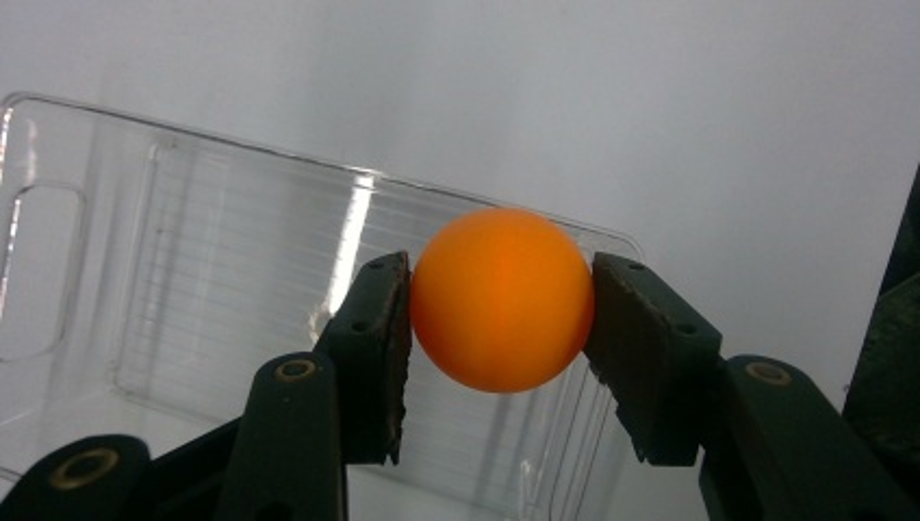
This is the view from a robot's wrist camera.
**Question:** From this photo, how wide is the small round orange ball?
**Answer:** 34 millimeters

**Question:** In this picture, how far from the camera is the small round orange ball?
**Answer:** 80 millimeters

